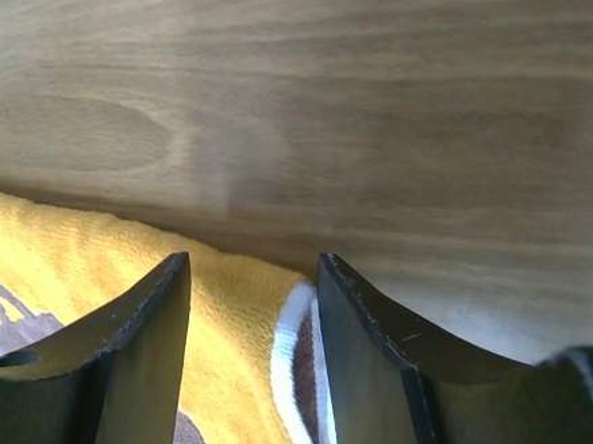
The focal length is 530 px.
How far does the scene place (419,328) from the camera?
91 mm

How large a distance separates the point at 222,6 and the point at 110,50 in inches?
1.88

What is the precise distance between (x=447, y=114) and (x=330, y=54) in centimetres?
3.2

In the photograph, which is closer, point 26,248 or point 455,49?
point 455,49

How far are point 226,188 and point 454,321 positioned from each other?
0.078 metres

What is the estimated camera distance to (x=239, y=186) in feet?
0.542

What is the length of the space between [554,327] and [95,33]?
159mm

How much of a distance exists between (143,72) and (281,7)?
54 millimetres

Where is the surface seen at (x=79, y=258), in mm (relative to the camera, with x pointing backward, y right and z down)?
(-194, -82, 14)

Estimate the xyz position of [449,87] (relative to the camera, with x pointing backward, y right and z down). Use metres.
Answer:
(-0.123, 0.035, -0.031)

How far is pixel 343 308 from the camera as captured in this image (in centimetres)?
11.4

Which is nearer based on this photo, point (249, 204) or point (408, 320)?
point (408, 320)

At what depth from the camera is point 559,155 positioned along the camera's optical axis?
0.390 ft

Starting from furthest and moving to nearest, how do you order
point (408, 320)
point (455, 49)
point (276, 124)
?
point (276, 124), point (455, 49), point (408, 320)

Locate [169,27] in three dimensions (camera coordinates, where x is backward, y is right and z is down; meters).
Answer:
(-0.150, -0.037, -0.057)

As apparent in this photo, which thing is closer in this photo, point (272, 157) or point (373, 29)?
point (373, 29)

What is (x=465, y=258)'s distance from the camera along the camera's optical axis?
0.141 metres

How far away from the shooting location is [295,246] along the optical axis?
16.6cm

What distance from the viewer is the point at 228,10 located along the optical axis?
139 mm

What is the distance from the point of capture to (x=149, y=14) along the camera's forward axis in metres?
0.151

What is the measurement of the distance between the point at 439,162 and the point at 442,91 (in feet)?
0.058

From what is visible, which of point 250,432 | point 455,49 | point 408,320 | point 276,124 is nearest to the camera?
point 408,320

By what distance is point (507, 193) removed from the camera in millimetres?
128
